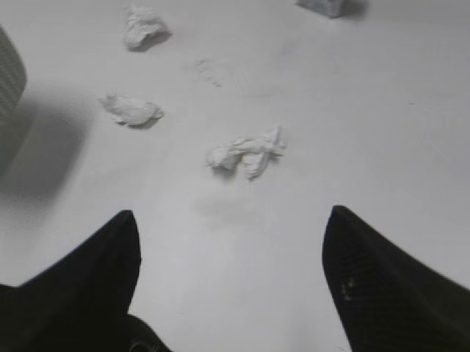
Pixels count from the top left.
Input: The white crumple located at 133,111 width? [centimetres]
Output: about 3.0 cm
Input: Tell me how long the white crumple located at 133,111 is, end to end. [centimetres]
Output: about 6.9 cm
